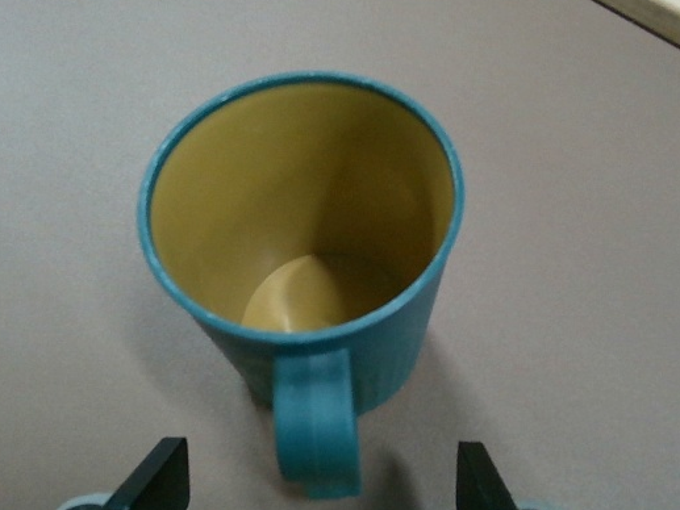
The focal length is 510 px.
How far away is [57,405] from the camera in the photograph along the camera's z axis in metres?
0.199

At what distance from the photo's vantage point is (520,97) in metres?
0.273

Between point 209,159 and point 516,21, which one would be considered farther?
point 516,21

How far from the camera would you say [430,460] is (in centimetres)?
18.2

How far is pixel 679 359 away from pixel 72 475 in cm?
23.8

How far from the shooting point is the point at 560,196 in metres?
0.240

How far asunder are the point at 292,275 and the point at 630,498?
0.504 feet

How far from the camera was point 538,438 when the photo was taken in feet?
0.605

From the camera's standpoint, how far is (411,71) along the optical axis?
28.6 centimetres

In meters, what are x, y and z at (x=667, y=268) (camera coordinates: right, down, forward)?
(0.144, 0.006, 0.218)

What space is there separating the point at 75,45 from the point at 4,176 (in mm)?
99

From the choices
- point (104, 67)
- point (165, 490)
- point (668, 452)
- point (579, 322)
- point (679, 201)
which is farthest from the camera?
point (104, 67)

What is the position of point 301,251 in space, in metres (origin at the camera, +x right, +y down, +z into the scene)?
(-0.016, -0.001, 0.221)

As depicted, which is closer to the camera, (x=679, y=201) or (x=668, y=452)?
(x=668, y=452)

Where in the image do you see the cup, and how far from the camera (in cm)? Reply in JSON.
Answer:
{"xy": [307, 222], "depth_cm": 20.4}

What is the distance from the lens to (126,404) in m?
0.198

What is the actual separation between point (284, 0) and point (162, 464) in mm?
287

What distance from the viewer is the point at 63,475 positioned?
0.185m
